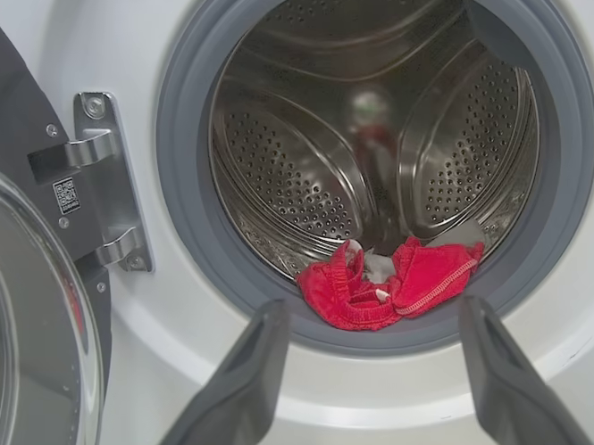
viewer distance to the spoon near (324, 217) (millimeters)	no spoon in view
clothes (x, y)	(385, 292)
